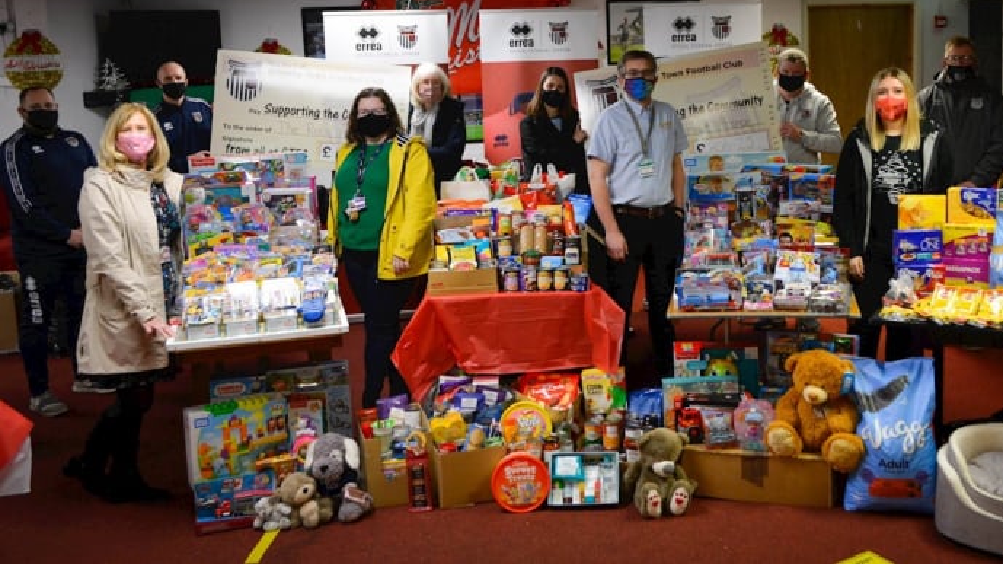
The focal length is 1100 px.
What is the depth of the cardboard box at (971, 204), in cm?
403.1
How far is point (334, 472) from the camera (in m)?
3.998
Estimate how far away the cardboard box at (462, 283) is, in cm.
451.2
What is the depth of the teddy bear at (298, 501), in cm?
394.3
